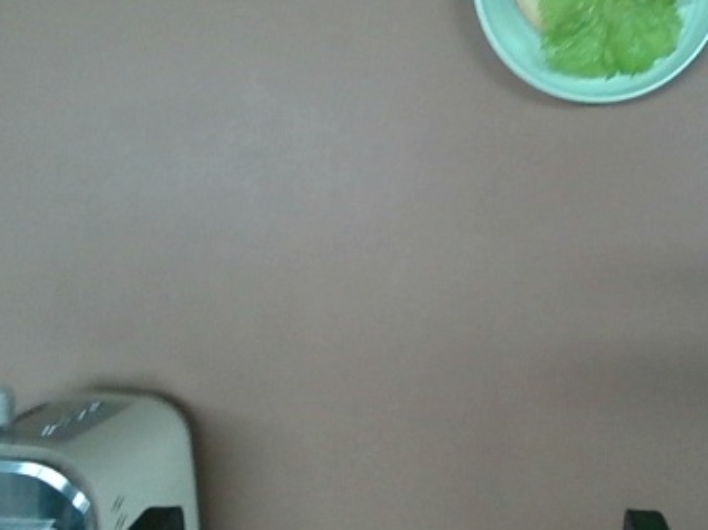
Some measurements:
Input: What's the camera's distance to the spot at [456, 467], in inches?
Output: 25.3 in
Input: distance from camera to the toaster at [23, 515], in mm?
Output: 518 mm
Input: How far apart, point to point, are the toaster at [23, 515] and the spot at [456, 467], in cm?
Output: 33.1 cm
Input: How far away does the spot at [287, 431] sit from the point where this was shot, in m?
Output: 0.668 m
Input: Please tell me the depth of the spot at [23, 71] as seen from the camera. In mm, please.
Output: 681 mm
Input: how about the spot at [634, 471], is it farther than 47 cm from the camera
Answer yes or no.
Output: yes
